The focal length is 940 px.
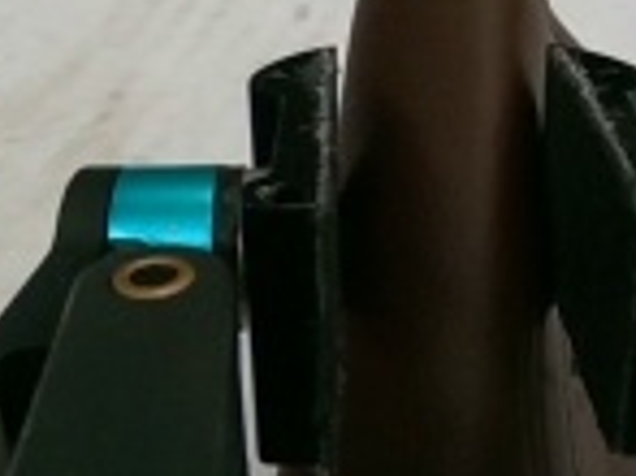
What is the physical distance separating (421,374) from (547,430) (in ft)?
0.05

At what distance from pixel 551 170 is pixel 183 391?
5.4cm

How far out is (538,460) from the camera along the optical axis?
0.302 feet

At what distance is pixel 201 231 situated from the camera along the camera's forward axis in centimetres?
8.9

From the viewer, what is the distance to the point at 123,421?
6.3cm

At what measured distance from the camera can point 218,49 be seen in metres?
0.25

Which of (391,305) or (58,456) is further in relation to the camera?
(391,305)

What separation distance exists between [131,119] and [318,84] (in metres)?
0.15

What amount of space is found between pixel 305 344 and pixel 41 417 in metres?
0.03

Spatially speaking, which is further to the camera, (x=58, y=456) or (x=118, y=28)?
(x=118, y=28)

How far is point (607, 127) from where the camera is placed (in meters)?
0.09

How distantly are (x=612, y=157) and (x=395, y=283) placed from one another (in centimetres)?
2.5

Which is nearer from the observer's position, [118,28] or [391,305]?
[391,305]

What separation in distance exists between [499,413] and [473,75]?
0.122ft

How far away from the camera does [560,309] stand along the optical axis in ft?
0.33

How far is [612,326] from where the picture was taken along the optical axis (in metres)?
0.09

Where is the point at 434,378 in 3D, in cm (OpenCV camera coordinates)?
(1.1, 1.3, 9.0)

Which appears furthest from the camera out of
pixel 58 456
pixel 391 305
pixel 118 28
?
pixel 118 28

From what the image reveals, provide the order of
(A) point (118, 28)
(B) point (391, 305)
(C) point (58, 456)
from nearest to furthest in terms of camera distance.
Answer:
1. (C) point (58, 456)
2. (B) point (391, 305)
3. (A) point (118, 28)

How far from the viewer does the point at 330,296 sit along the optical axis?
0.278 feet

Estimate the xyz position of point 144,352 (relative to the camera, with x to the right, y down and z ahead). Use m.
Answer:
(-0.012, 0.008, 0.069)

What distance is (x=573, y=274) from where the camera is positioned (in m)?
0.10

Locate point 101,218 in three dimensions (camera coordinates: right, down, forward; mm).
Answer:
(-20, -2, 91)
